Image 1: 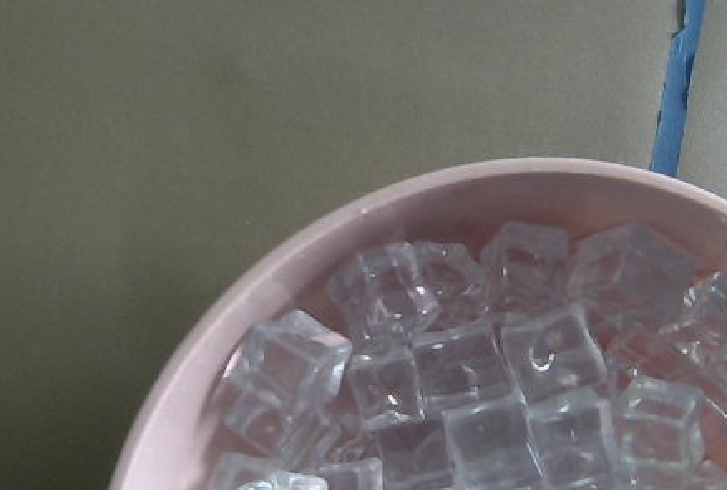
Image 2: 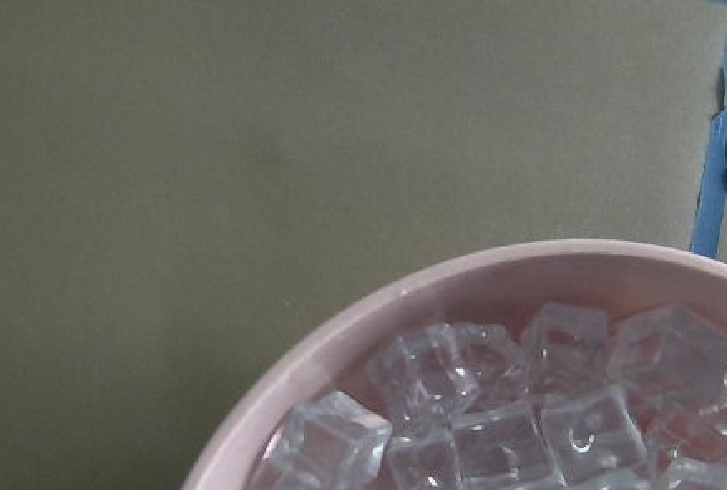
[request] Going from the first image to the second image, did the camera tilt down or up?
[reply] up
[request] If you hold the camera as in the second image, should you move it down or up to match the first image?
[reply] down
